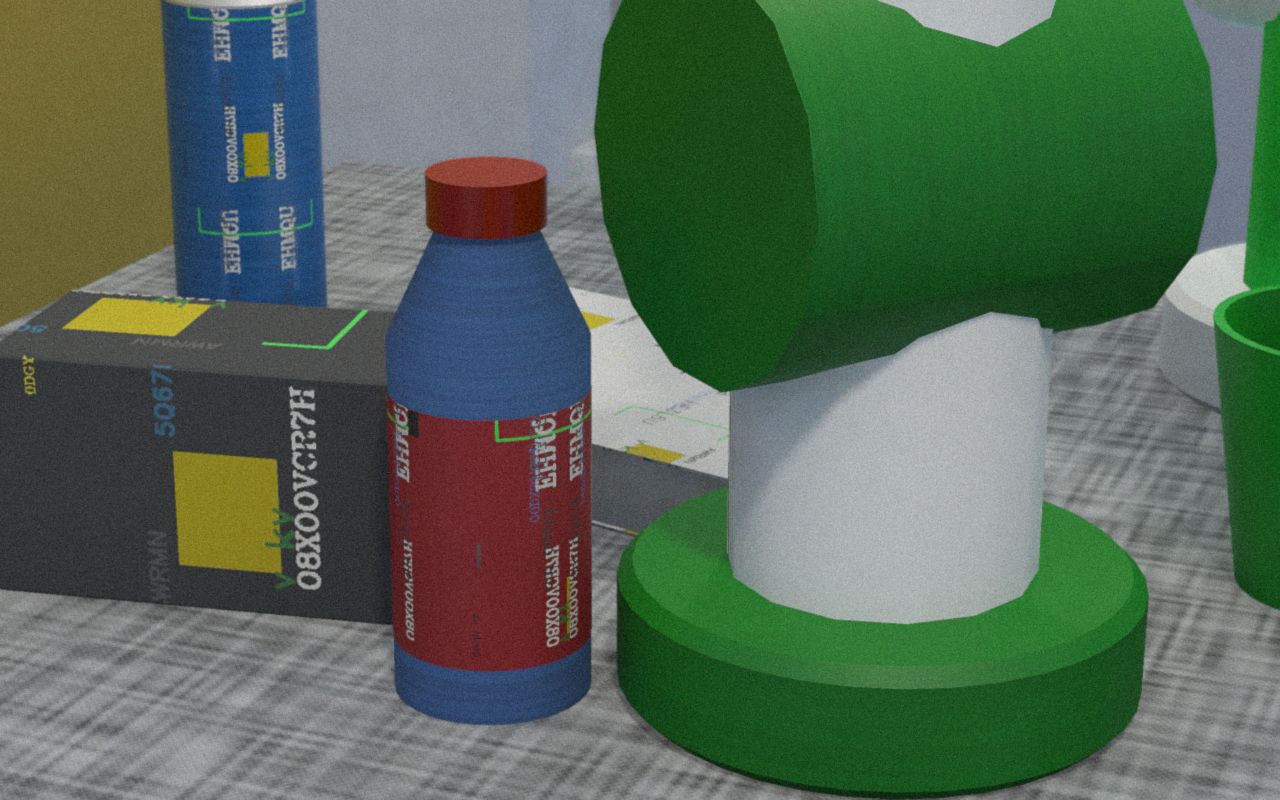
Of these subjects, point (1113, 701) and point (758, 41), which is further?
point (1113, 701)

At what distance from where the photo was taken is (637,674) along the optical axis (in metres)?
0.662

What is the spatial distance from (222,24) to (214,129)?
36mm

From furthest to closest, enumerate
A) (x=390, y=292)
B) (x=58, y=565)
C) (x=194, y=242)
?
(x=390, y=292) > (x=194, y=242) > (x=58, y=565)

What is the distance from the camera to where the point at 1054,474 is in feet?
2.746

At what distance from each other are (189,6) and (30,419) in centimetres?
21.1

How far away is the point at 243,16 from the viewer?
2.897 ft

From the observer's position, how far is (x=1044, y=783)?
2.098 feet

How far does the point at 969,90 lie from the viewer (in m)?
0.592

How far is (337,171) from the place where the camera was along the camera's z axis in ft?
3.915

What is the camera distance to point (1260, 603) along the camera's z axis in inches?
29.22

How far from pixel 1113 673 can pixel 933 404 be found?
0.083 meters

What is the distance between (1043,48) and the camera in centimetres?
60.6

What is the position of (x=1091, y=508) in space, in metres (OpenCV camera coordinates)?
(0.138, 0.033, 0.810)

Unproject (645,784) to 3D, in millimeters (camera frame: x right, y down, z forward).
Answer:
(1, 93, 638)

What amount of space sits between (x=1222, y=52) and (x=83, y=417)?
3.490 meters

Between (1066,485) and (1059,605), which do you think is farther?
(1066,485)

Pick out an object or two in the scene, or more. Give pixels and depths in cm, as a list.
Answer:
- bottle (490, 458): 64.3 cm
